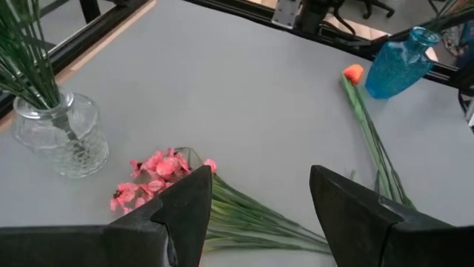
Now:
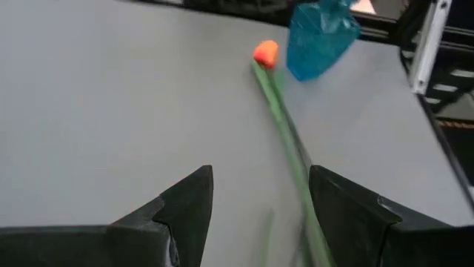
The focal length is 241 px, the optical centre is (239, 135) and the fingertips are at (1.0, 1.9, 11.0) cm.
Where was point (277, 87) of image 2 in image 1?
[360, 96]
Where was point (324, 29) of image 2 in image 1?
[405, 60]
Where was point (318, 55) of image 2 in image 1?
[395, 79]
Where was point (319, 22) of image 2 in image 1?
[402, 55]
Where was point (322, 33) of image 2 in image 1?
[403, 63]
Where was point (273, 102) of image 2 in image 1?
[357, 106]
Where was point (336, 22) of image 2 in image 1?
[416, 56]
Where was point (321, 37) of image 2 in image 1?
[402, 65]
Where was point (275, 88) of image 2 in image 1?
[359, 96]
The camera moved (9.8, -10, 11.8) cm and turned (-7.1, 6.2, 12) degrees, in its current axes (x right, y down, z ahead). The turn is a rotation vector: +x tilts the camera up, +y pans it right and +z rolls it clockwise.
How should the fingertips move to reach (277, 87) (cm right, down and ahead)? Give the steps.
Match in image 1: (360, 96)
Lens distortion: small
Corrected for the turn = (360, 96) rotated by (7.1, -6.2, -12) degrees = (319, 46)
Disparity in x = 319 - 277 = 42 px
Pixels from centre = 319 - 239 = 80 px
Depth = (focal length · move right - pixels from centre · move ahead) / disparity = (241 · 9.8 - 80 · 11.8) / 42 = (2361.8 - 944) / 42 = 1417.8 / 42 = 33.8 cm
Right of the camera = (x - centre x) · depth / focal length = (277 - 239) · 33.8 / 241 = 5.3 cm
Down from the camera = (y - centre y) · depth / focal length = (87 - 135) · 33.8 / 241 = -6.7 cm
Offset = (right, down, depth) - fingertips = (5.3, -6.7, 33.8) - (1.0, 1.9, 11.0) = (4.3, -8.6, 22.8) cm
Between the fingers? no
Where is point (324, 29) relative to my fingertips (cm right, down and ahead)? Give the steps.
Match in image 1: (405, 60)
Lens distortion: small, but there's too little parallax to triangulate reliably
Estimated depth ≈ 29.4 cm
Right of the camera ≈ 10.4 cm
Down from the camera ≈ -13.1 cm
Offset = (right, down, depth) - fingertips = (10.4, -13.1, 29.4) - (1.0, 1.9, 11.0) = (9.4, -15.0, 18.4) cm
Between the fingers? no
